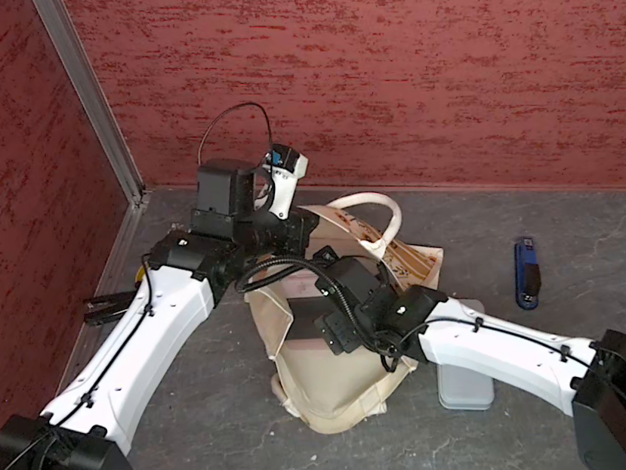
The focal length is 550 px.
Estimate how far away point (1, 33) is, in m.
0.83
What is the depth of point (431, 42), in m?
0.98
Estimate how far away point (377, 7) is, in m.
0.93
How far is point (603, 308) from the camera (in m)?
1.04
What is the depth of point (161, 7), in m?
0.94
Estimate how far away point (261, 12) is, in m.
0.94
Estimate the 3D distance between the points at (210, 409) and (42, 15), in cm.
71.9
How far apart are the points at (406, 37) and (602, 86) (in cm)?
39.8
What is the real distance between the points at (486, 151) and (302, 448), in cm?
70.5
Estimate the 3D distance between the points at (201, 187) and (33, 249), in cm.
47.7
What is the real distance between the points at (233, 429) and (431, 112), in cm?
69.0
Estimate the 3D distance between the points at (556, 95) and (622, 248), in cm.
34.9
